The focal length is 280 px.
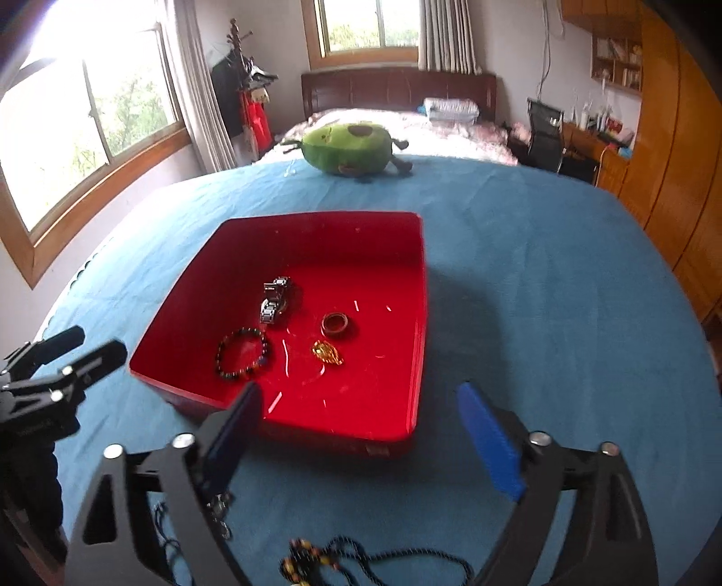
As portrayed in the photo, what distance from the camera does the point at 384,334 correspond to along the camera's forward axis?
0.268 meters

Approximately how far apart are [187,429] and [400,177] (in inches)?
20.57

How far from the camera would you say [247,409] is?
89mm

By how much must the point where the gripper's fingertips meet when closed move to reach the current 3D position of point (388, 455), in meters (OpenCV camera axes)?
(0.020, 0.075, 0.057)

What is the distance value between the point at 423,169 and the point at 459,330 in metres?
0.396

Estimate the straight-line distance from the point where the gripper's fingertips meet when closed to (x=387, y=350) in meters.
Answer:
0.130

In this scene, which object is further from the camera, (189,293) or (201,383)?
(189,293)

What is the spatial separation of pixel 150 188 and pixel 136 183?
11.3 centimetres

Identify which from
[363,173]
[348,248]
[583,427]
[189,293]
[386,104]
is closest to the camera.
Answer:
[583,427]

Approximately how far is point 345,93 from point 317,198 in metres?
2.368

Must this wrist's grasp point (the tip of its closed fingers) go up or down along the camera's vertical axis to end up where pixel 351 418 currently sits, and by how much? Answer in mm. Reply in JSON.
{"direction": "down", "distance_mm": 56}

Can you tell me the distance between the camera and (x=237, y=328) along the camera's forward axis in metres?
0.289

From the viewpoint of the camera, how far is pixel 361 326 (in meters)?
0.278

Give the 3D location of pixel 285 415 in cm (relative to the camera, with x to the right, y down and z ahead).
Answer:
(-6.5, 9.4, 22.3)

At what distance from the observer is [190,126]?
4.464ft

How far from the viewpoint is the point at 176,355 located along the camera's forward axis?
0.821 feet

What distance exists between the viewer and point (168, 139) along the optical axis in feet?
4.173

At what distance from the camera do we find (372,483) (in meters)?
0.181

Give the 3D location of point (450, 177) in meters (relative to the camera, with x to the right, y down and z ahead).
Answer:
(0.175, -0.254, 0.481)

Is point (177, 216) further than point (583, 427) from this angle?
Yes

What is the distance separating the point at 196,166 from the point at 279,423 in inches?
84.34

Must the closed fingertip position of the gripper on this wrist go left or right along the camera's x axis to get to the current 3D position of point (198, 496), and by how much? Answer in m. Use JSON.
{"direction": "left", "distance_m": 0.040}

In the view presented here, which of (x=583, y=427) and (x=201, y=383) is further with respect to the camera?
(x=201, y=383)

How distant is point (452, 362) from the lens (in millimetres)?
241

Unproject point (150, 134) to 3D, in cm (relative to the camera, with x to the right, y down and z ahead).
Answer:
(-140.3, -116.3, 117.9)

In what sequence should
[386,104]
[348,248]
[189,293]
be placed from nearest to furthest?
[189,293], [348,248], [386,104]

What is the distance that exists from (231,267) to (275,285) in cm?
9.3
